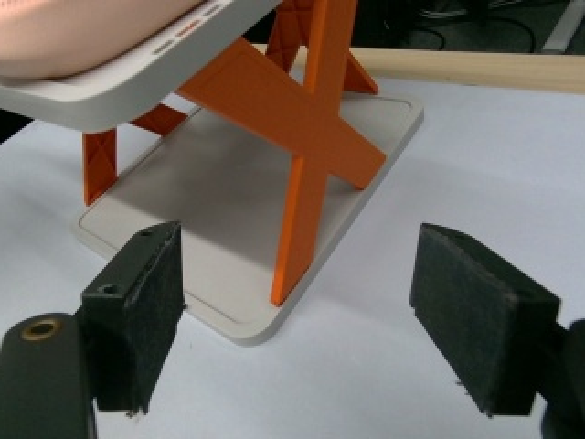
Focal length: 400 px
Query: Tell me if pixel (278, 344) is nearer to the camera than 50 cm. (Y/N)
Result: Y.
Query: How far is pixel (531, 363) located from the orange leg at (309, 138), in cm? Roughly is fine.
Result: Straight line: 16 cm.
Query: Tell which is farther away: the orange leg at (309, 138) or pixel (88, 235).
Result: The farther one is pixel (88, 235).
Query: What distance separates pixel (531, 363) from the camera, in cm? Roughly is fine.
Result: 7 cm.
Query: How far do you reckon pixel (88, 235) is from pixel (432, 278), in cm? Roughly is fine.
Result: Estimated: 33 cm.
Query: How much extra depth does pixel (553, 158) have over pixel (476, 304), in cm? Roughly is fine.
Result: It's 22 cm farther away.
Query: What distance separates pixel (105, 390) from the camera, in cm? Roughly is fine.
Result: 6 cm or so.
